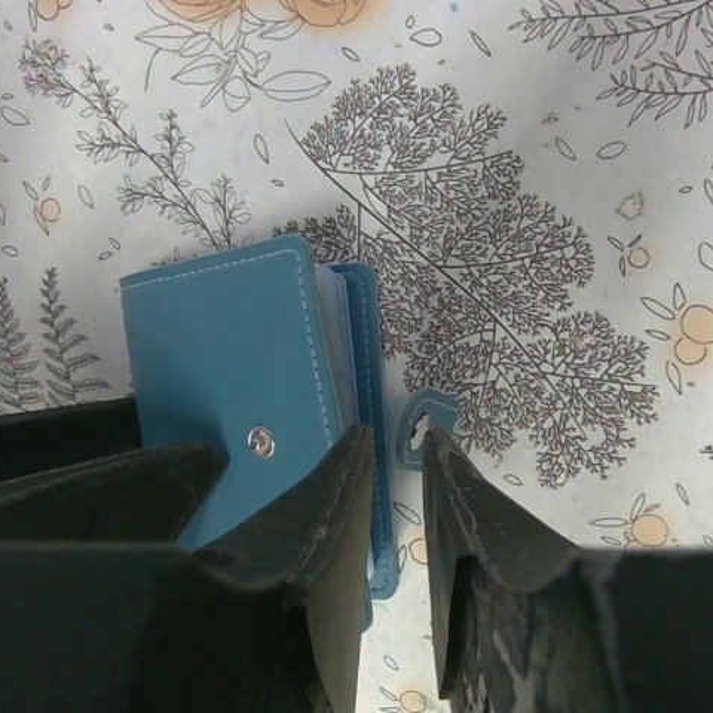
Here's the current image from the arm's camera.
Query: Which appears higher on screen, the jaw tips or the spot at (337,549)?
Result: the jaw tips
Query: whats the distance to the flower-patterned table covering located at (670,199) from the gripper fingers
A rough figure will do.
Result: approximately 4 inches
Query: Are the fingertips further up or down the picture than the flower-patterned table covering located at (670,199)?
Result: down
